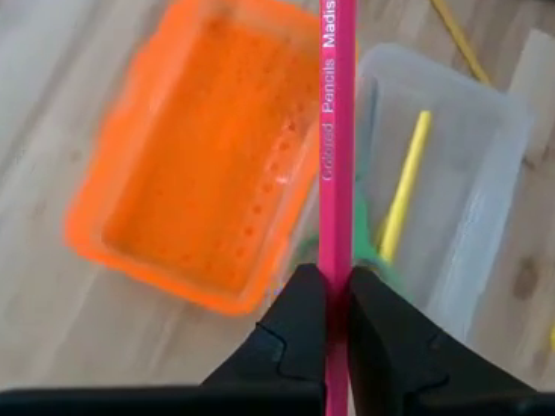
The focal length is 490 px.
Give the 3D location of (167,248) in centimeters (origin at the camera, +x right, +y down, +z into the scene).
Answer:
(-7.6, 2.8, 34.4)

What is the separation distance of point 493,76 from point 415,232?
149 mm

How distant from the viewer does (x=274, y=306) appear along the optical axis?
8.5cm

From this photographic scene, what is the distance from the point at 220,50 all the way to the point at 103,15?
0.300 feet

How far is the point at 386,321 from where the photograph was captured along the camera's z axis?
7.7 cm

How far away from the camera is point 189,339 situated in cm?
33.9

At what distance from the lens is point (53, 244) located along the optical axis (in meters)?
0.34

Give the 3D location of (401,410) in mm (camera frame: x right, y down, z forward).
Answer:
(16, 26, 62)

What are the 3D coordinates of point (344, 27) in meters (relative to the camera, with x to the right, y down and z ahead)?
(0.013, -0.034, 0.092)

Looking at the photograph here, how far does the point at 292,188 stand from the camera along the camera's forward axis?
14.04 inches

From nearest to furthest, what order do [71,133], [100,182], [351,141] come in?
[351,141] → [100,182] → [71,133]

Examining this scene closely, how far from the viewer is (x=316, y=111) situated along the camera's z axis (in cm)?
37.0

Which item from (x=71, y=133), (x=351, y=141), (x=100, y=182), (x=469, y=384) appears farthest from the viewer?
(x=71, y=133)

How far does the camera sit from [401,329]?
0.07 meters

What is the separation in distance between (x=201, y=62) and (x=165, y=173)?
0.290 feet

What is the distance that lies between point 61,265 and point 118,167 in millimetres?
78

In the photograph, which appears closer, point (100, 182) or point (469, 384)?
point (469, 384)

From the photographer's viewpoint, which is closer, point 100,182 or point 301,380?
point 301,380

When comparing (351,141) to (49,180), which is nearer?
(351,141)

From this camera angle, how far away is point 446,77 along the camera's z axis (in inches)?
13.73

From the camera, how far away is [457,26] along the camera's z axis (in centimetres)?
39.4

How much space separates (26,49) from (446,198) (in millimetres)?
331

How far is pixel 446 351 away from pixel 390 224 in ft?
0.95
